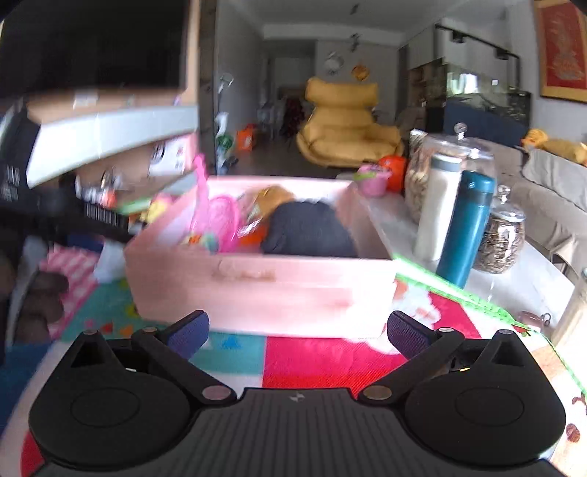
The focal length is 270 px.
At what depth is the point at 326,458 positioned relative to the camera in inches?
1.45

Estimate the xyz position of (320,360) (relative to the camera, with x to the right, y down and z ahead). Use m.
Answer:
(0.016, 0.081, 0.183)

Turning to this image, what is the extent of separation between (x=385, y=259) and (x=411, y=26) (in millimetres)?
5506

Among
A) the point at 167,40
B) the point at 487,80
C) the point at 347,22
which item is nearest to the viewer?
the point at 167,40

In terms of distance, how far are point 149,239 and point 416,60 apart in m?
5.058

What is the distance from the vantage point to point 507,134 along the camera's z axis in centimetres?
170.7

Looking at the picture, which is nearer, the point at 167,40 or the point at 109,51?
the point at 109,51

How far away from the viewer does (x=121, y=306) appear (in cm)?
21.7

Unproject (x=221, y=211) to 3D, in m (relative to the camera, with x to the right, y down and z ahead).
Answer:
(-0.081, -0.038, 0.284)

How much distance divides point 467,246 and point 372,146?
1.560 m

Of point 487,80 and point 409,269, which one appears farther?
point 487,80

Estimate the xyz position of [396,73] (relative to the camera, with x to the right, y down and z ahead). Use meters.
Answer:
(1.992, -3.508, 4.443)

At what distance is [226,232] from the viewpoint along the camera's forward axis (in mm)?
266

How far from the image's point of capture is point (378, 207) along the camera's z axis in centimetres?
83.7

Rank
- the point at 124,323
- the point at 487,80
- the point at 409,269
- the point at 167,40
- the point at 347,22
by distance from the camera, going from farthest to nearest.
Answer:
the point at 347,22
the point at 487,80
the point at 167,40
the point at 409,269
the point at 124,323

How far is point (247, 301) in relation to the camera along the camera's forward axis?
0.187 m

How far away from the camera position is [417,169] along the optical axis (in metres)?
0.794

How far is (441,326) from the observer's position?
21.2cm

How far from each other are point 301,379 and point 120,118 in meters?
1.476

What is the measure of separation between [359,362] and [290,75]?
20.693 ft

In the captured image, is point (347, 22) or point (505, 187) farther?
point (347, 22)

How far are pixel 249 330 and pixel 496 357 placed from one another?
6.72 inches

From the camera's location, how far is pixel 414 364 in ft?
0.220
